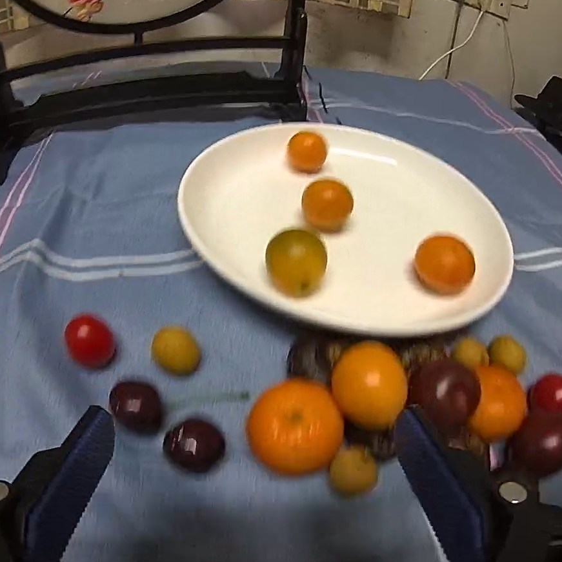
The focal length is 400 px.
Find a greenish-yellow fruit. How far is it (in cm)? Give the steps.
Pixel: (295, 261)
Edge pixels: (265, 263), (327, 263)
Size in pixels = 327 − 265 = 62 px
Physical size ≈ 3.6 cm
Distance from the camera = focal length × physical size / size in pixels = 400 × 3.6 / 62 = 23.2 cm
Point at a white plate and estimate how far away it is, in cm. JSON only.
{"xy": [219, 191], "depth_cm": 30.4}
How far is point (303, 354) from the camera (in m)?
0.20
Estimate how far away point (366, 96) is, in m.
0.52
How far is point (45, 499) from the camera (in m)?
0.07
